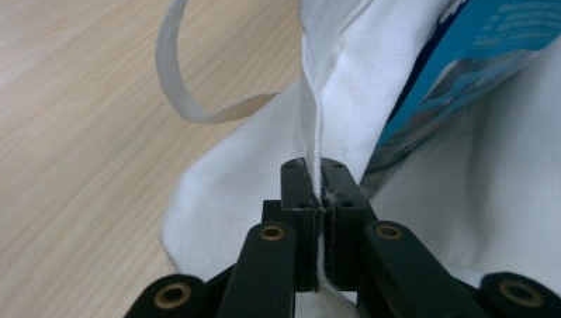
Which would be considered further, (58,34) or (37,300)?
(58,34)

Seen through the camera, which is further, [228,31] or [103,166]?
[228,31]

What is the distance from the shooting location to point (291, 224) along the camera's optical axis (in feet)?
0.26

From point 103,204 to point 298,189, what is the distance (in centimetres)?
18.9

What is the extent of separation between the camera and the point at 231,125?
25.8 centimetres

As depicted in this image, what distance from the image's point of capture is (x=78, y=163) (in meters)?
0.23

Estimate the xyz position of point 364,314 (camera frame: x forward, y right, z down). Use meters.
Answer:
(0.071, 0.020, 0.037)

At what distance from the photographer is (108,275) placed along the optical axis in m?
0.20

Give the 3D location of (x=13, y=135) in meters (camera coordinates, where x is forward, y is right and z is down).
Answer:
(0.234, -0.202, -0.018)

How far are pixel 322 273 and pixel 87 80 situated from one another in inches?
10.51

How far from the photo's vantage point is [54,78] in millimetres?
258

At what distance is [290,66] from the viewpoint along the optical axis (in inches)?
11.52

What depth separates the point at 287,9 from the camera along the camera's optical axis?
32.3 centimetres

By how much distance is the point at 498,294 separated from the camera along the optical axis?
5.4 centimetres

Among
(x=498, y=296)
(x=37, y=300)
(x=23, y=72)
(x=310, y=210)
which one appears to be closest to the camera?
(x=498, y=296)

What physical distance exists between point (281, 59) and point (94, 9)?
183 millimetres

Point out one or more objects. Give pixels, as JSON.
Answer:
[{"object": "blue pouch", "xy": [474, 56]}]

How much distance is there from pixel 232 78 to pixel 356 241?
23.0 centimetres
